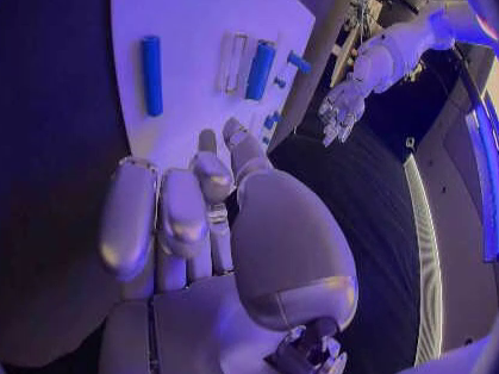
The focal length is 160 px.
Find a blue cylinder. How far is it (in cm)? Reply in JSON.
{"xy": [150, 44], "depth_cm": 8.5}
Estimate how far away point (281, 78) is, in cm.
31.4
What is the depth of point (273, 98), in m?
0.336
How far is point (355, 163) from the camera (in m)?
1.378
